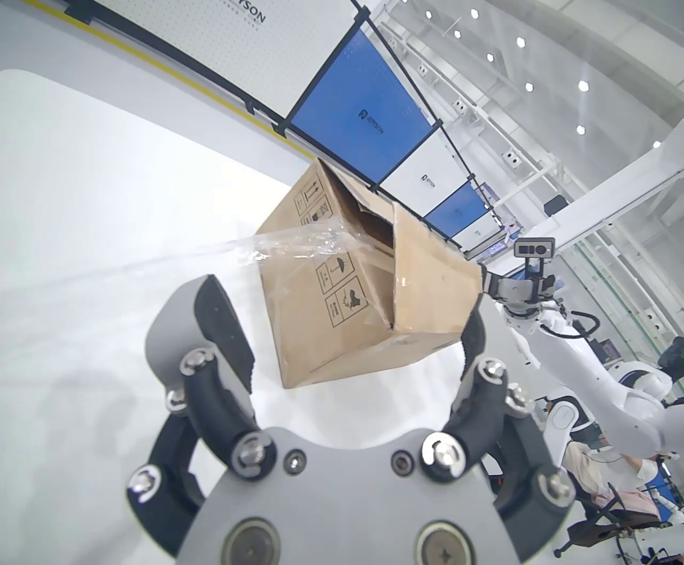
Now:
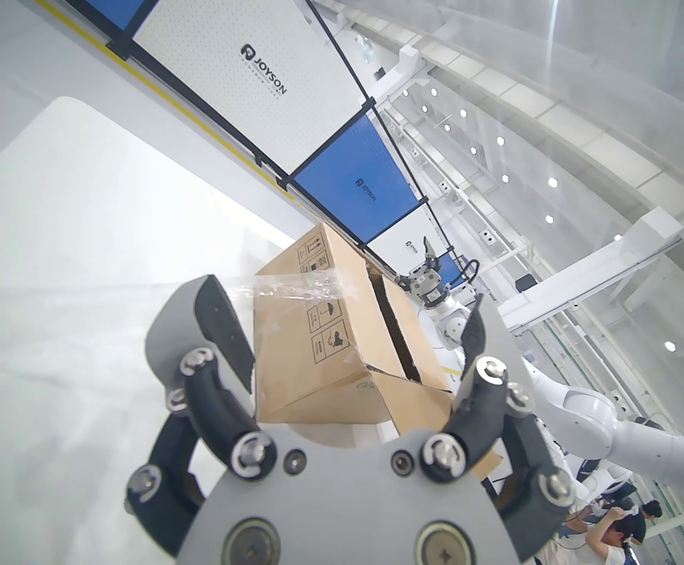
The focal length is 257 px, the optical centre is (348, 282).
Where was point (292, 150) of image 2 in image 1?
[283, 88]
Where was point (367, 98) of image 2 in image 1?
[360, 9]
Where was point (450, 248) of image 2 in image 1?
[470, 176]
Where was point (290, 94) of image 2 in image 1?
[270, 21]
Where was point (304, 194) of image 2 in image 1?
[305, 138]
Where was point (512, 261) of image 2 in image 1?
[540, 183]
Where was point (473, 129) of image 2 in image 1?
[487, 31]
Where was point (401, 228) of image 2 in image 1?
[414, 161]
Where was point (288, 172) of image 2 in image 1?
[284, 115]
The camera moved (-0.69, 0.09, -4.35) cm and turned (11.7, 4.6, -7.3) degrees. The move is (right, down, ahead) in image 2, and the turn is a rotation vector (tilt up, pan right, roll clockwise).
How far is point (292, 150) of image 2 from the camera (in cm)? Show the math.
In image 1: (283, 88)
Lens distortion: too large to triangulate
Depth ≈ 234.7 cm
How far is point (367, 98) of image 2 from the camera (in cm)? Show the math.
In image 1: (360, 9)
Lens distortion: too large to triangulate
Depth ≈ 215.6 cm
